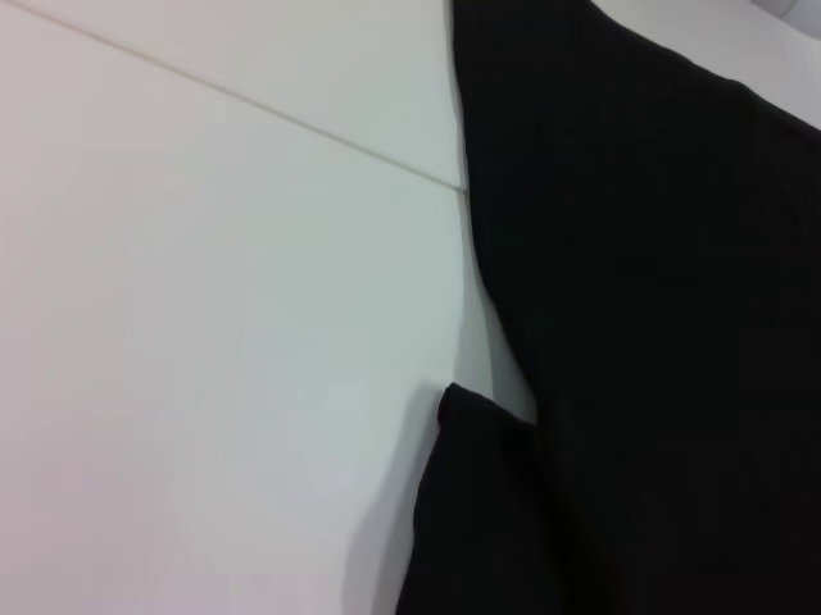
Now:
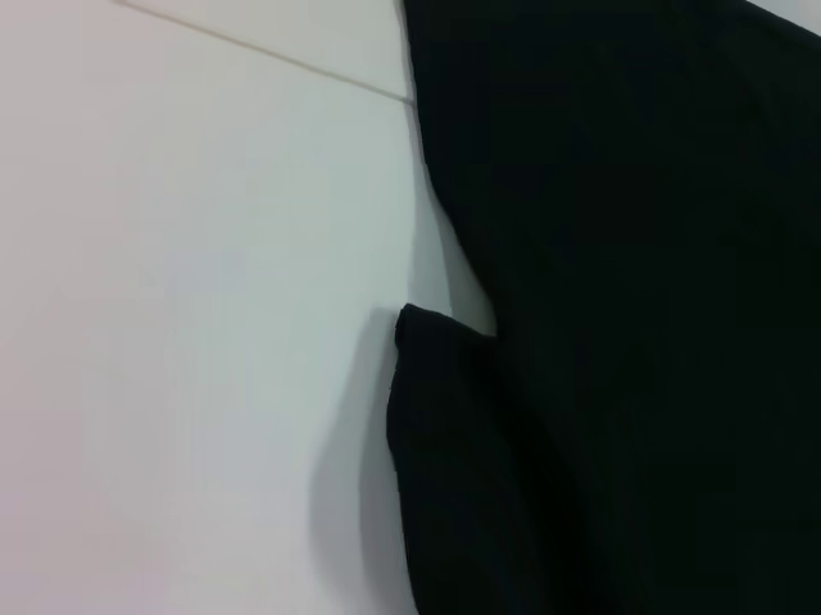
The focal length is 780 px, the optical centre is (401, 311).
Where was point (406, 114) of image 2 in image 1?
[458, 202]
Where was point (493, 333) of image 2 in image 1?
[533, 420]
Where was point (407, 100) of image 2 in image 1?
[460, 189]
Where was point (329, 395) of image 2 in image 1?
[375, 465]
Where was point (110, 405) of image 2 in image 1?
[178, 458]
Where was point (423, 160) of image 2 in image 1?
[472, 248]
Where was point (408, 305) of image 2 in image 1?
[453, 384]
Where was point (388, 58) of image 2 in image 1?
[444, 149]
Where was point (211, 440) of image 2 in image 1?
[266, 499]
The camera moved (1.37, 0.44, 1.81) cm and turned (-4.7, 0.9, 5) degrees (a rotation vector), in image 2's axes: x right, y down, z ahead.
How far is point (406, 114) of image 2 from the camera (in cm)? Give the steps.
Match in image 1: (458, 202)
Lens distortion: small
Corrected for the turn = (458, 202) rotated by (4.7, -0.9, -5) degrees = (434, 132)
Disparity in x = 434 − 406 = 28 px
Pixels from centre = 434 − 401 = 33 px
Depth = (focal length × move right − pixels from centre × move ahead) ÷ disparity = (780 × 1.37 − 33 × 1.81) ÷ 28 = (1068.6 − 59.73) ÷ 28 = 1008.87 ÷ 28 = 36.0 cm
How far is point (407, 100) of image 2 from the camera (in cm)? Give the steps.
Match in image 1: (460, 189)
Lens distortion: small
Corrected for the turn = (460, 189) rotated by (4.7, -0.9, -5) degrees = (435, 118)
Disparity in x = 435 − 407 = 28 px
Pixels from centre = 435 − 401 = 34 px
Depth = (focal length × move right − pixels from centre × move ahead) ÷ disparity = (780 × 1.37 − 34 × 1.81) ÷ 28 = (1068.6 − 61.54) ÷ 28 = 1007.06 ÷ 28 = 36.0 cm
